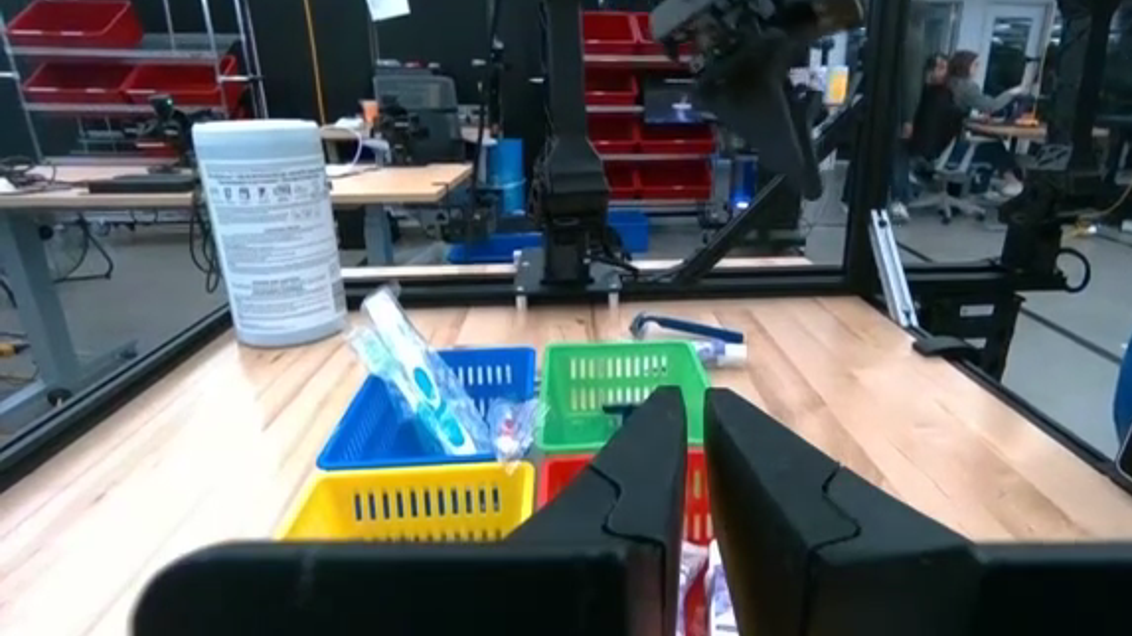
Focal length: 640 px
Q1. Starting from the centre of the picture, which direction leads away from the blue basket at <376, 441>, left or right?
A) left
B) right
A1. B

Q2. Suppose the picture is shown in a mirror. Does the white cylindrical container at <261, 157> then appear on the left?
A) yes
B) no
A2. B

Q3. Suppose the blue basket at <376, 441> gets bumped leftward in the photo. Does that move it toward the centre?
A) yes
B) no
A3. B

